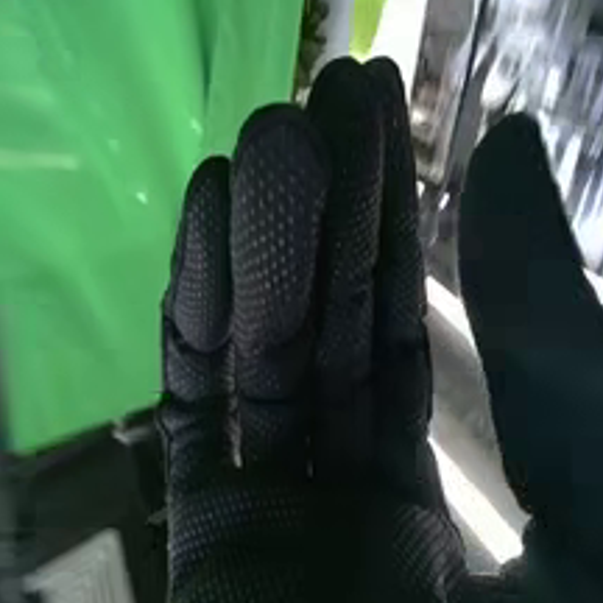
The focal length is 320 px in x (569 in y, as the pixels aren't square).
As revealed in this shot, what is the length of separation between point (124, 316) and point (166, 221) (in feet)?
0.787

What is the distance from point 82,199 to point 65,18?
27.8 cm

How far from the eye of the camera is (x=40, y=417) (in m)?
1.043

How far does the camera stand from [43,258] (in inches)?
36.66

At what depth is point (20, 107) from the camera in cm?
80.5

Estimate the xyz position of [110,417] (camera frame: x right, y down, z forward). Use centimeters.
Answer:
(-71.4, 24.4, 118.4)

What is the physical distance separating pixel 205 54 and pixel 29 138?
1.679 feet

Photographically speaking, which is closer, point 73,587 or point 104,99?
point 104,99

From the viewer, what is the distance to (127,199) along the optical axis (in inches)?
40.57

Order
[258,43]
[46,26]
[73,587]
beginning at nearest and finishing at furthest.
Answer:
[46,26], [258,43], [73,587]

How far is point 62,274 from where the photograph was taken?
38.29 inches

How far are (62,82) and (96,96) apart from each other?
77mm

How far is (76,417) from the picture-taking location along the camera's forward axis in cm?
110.9

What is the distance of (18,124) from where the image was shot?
0.812m

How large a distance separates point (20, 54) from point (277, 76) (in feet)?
2.597

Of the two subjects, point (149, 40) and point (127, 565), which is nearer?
point (149, 40)

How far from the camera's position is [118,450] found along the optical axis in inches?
82.12

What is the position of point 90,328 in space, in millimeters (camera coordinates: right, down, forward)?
(-706, 50, 1063)

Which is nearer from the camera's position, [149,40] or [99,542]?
[149,40]

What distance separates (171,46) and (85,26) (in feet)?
0.768

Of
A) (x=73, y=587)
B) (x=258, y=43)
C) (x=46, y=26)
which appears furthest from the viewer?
(x=73, y=587)

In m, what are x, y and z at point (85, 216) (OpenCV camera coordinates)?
(-0.658, -0.146, 0.965)

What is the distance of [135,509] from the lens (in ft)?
6.333
